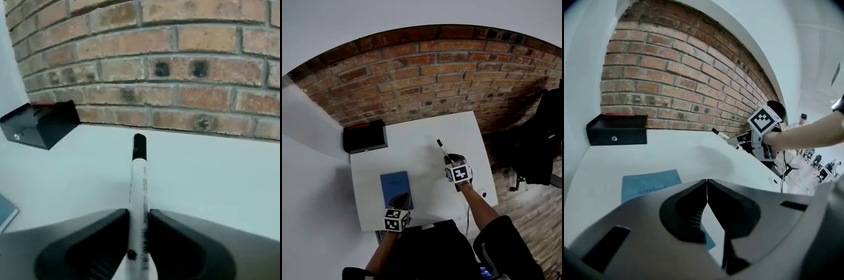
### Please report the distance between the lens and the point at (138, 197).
11.6 centimetres

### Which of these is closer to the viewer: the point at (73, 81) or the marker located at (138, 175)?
The marker located at (138, 175)

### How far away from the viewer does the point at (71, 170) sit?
28.3 centimetres

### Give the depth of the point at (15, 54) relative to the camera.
39.3 centimetres

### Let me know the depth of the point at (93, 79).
35.7 centimetres

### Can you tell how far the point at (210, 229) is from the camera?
7.3 centimetres

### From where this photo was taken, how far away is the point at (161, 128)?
37.2 centimetres

